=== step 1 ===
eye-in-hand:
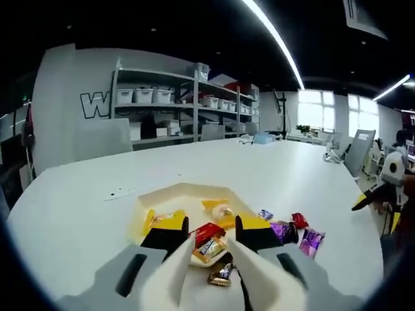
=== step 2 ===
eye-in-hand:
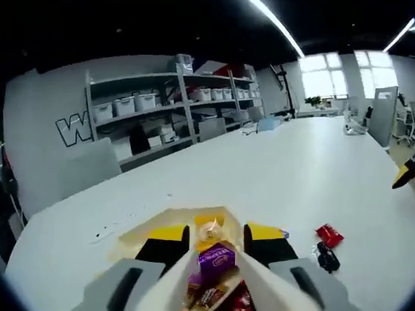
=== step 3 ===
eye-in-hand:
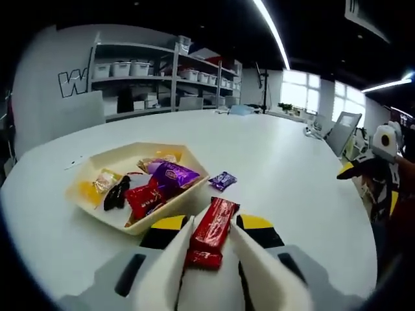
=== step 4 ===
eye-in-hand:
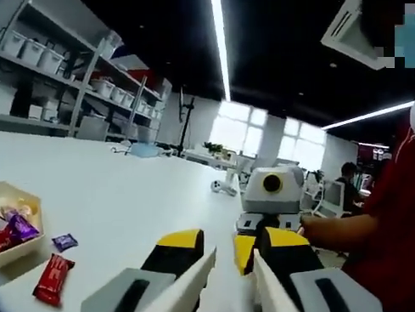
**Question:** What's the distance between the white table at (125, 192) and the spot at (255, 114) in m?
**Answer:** Approximately 5.60m.

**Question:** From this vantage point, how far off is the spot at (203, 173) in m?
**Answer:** Approximately 1.28m.

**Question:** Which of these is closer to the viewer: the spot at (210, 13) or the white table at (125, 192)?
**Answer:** The white table at (125, 192).

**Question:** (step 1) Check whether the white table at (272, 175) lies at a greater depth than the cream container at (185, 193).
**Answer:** Yes.

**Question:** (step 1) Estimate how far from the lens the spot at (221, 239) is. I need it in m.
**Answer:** Approximately 0.17m.

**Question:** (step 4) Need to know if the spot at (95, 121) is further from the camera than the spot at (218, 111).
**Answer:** No.

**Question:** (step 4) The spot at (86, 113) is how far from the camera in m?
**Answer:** Approximately 2.55m.

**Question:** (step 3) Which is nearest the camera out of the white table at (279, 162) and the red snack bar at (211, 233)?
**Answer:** The red snack bar.

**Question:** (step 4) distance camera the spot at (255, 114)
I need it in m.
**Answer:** Approximately 5.59m.

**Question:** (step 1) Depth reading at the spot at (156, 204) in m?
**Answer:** Approximately 0.25m.

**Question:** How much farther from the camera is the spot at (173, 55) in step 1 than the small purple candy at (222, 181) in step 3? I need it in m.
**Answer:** 2.16m.

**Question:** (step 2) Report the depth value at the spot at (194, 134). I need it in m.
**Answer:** Approximately 2.45m.

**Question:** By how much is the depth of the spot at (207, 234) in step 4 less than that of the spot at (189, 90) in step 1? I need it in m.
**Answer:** 2.41m.

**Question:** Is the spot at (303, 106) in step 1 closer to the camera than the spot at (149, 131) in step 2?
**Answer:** No.

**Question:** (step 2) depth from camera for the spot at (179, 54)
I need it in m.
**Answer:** Approximately 2.27m.

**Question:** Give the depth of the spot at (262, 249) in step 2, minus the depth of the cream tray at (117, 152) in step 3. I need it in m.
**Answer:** -0.16m.

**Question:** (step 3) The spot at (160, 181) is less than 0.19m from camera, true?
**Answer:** Yes.

